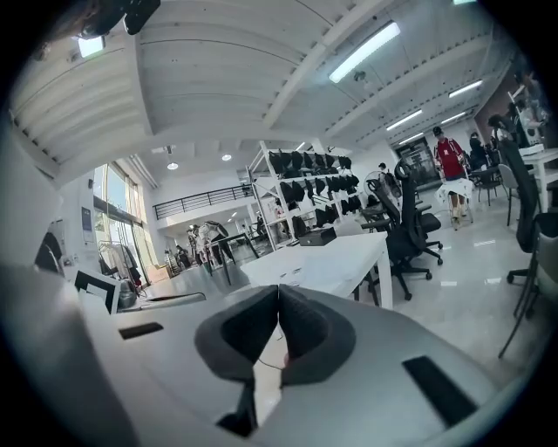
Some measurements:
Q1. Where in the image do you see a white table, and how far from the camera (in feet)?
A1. x=341, y=259, 1.6 ft

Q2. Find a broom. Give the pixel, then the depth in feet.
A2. I can't see the broom here.

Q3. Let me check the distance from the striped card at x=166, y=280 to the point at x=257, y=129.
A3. I can't see the striped card here.

